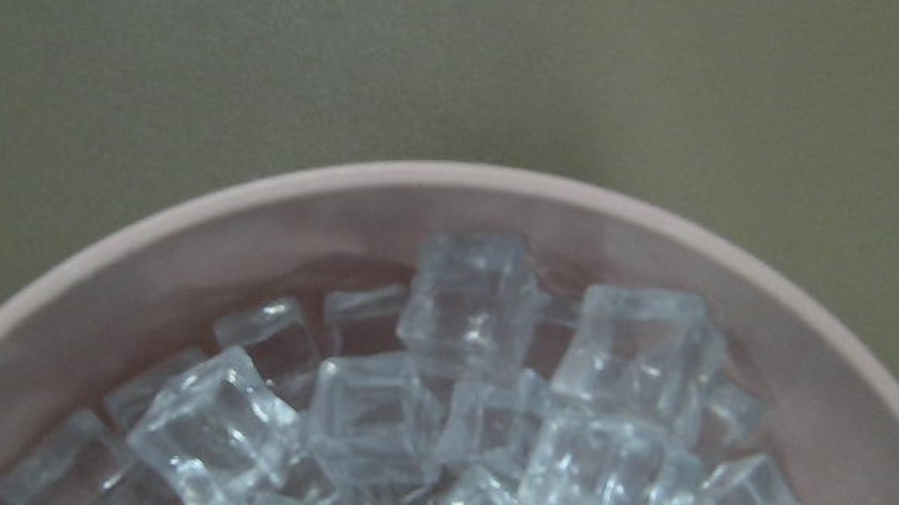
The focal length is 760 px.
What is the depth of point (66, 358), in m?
0.14
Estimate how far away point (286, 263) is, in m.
0.15
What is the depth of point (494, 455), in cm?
16.1
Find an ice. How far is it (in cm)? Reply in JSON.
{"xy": [218, 435], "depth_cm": 16.1}
